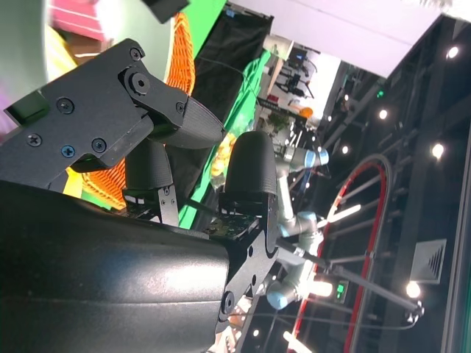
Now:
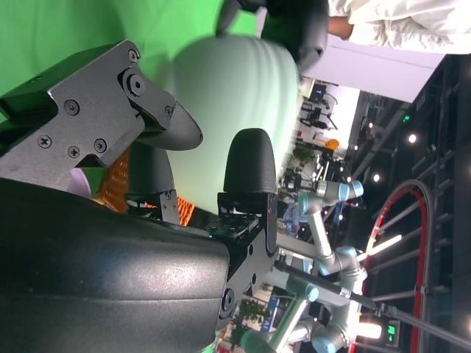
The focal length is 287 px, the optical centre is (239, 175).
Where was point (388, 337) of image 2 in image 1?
[337, 295]
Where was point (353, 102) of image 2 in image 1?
[333, 72]
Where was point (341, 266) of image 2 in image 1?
[300, 229]
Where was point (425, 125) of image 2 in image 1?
[397, 102]
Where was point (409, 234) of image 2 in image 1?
[367, 205]
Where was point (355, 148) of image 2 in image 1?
[329, 119]
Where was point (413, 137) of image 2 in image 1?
[384, 113]
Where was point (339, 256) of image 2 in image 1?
[300, 220]
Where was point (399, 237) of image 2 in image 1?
[359, 207]
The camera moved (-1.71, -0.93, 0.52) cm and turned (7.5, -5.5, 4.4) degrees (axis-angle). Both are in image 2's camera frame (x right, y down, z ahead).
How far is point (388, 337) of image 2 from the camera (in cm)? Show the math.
Same point in image 1: (337, 295)
Lens distortion: small
With the camera's turn undone = (337, 295) rotated by (-7.5, 5.5, -4.4) degrees = (388, 338)
Disparity in y = 338 − 337 = 1 px, too small to triangulate
Depth ≈ 449.3 cm
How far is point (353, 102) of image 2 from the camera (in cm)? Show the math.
Same point in image 1: (333, 72)
Lens distortion: small
With the camera's turn undone = (333, 72) rotated by (-7.5, 5.5, -4.4) degrees = (353, 102)
Disparity in x = 353 − 353 = 0 px, too small to triangulate
Depth ≈ 569.4 cm
